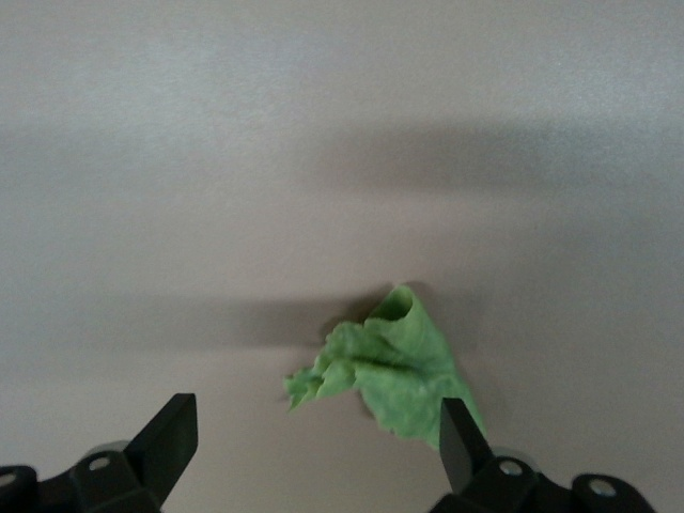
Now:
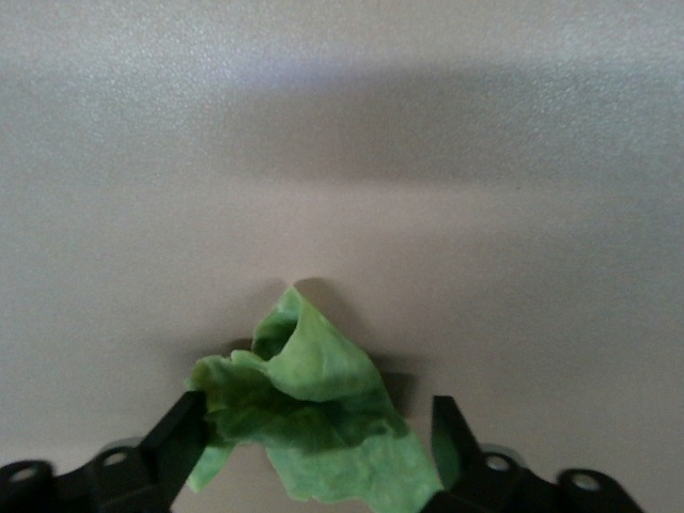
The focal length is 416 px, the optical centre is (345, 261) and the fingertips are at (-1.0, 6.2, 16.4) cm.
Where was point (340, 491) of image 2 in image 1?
[411, 428]
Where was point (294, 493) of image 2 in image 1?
[383, 423]
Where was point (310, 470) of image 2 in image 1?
[397, 407]
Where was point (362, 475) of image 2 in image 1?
[429, 417]
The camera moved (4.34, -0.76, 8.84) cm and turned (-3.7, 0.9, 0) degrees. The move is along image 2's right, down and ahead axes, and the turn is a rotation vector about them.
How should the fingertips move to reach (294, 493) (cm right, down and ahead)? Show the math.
Same point in image 1: (383, 423)
Lens distortion: small
Without the rotation = (383, 423) rotated by (3.7, -0.9, 0) degrees = (376, 393)
Shift in y = 393 − 493 = -100 px
Pixels from centre = 393 − 261 = 132 px
Depth = (focal length × move down − pixels from centre × move ahead) ÷ shift = (416 × (-0.76) − 132 × 8.84) ÷ (-100) = (-316.16 − 1166.88) ÷ (-100) = -1483.04 ÷ (-100) = 14.8 cm
Right of the camera = (x − centre x) × depth ÷ focal length = (294 − 345) × 14.8 ÷ 416 = -1.8 cm
Down from the camera = (y − centre y) × depth ÷ focal length = (493 − 261) × 14.8 ÷ 416 = 8.3 cm
Offset = (right, down, depth) − fingertips = (-1.8, 8.3, 14.8) − (-1.0, 6.2, 16.4) = (-0.8, 2.1, -1.6) cm
Between the fingers? no
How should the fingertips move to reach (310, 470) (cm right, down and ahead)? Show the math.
Same point in image 1: (397, 407)
Lens distortion: small
Without the rotation = (397, 407) rotated by (3.7, -0.9, 0) degrees = (389, 377)
Shift in y = 377 − 470 = -93 px
Pixels from centre = 377 − 261 = 116 px
Depth = (focal length × move down − pixels from centre × move ahead) ÷ shift = (416 × (-0.76) − 116 × 8.84) ÷ (-93) = (-316.16 − 1025.44) ÷ (-93) = -1341.6 ÷ (-93) = 14.4 cm
Right of the camera = (x − centre x) × depth ÷ focal length = (310 − 345) × 14.4 ÷ 416 = -1.2 cm
Down from the camera = (y − centre y) × depth ÷ focal length = (470 − 261) × 14.4 ÷ 416 = 7.2 cm
Offset = (right, down, depth) − fingertips = (-1.2, 7.2, 14.4) − (-1.0, 6.2, 16.4) = (-0.2, 1.0, -2.0) cm
Between the fingers? yes
